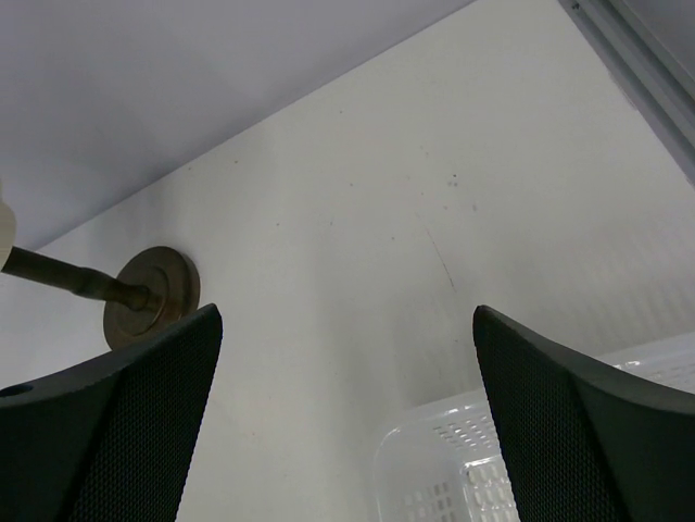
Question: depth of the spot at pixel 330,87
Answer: 57.4 centimetres.

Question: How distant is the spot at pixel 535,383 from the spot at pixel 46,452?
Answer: 9.9 centimetres.

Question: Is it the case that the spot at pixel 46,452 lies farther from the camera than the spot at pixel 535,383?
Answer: No.

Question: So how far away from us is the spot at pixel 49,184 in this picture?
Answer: 63.5 centimetres.

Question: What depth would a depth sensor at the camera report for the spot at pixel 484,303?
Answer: 37.9 centimetres.

